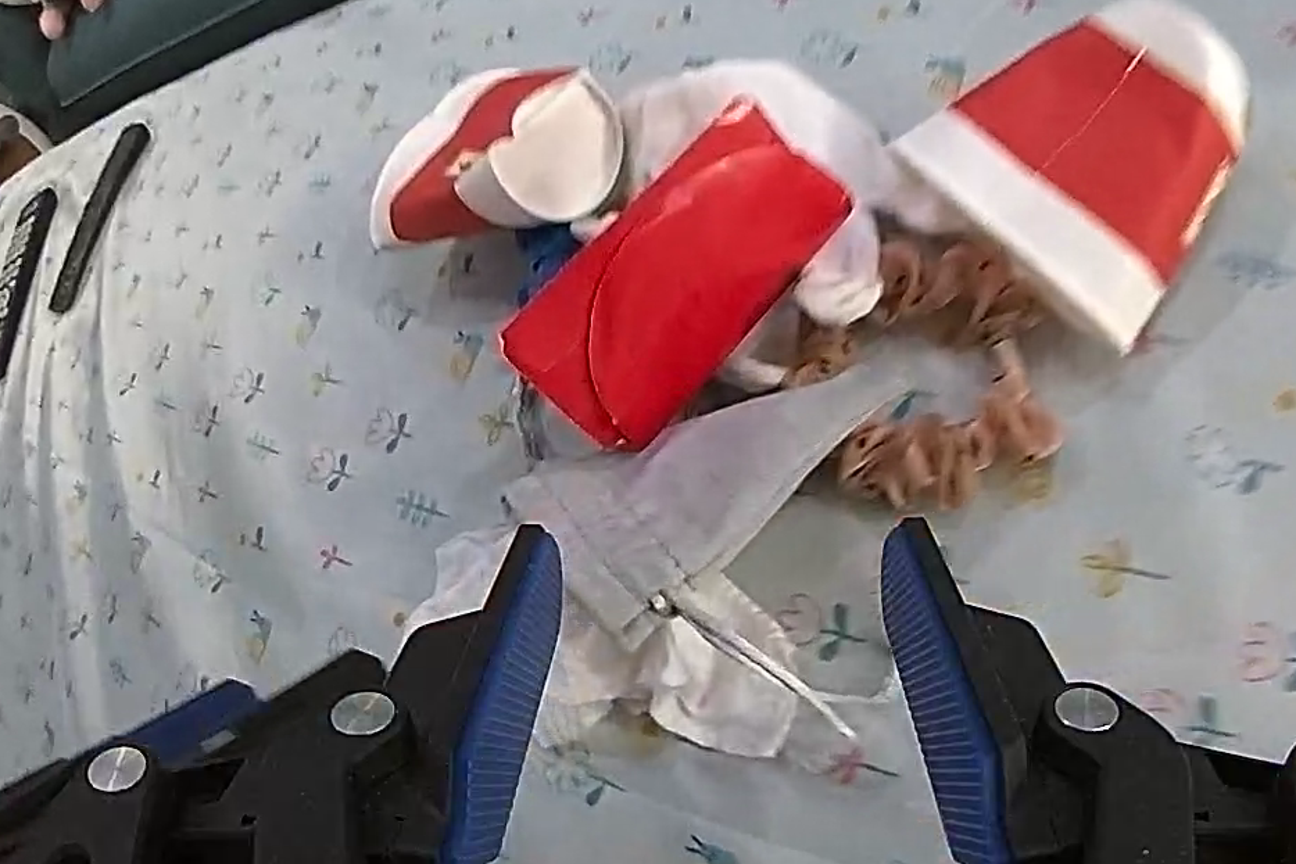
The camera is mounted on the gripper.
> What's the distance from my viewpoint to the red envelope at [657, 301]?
21.4 cm
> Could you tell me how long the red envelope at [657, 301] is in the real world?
9.0 cm
